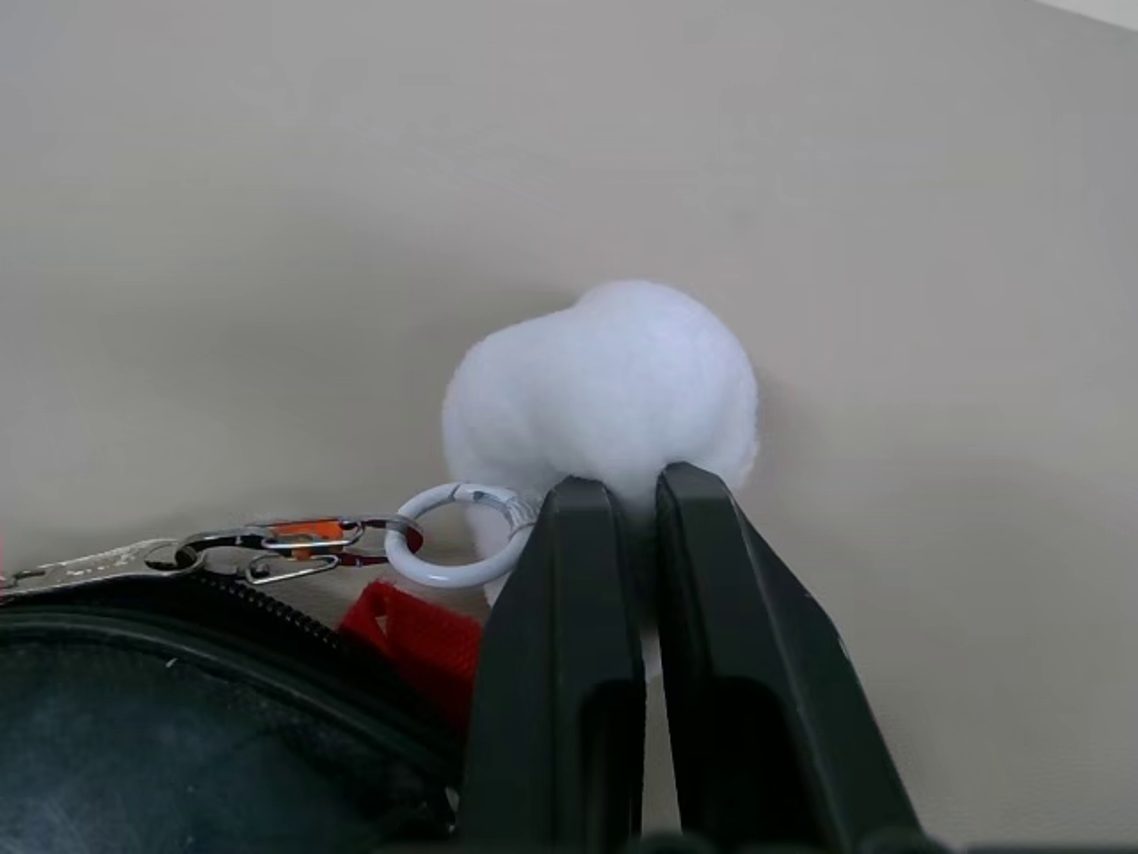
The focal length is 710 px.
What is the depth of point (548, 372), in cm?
9.3
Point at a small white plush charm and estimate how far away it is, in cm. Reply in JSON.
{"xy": [626, 383], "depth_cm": 9.0}
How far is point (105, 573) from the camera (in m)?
0.105
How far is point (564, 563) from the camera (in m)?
0.070
